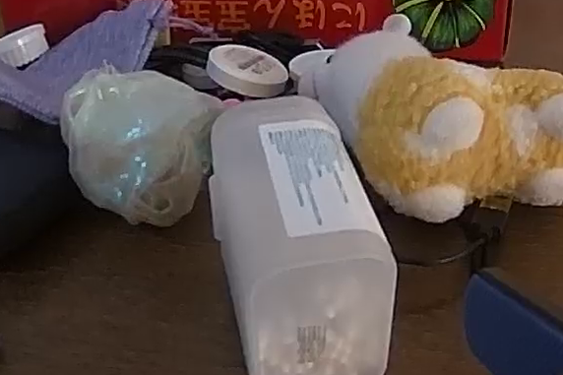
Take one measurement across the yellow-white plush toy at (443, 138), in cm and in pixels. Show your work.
Physical size ≈ 6.2 cm
Edge pixels: (423, 218), (464, 63)
Apparent size = √((464 - 423)² + (218 - 63)²) = 160 px
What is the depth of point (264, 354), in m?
0.191
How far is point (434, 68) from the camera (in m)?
0.278
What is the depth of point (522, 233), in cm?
27.7
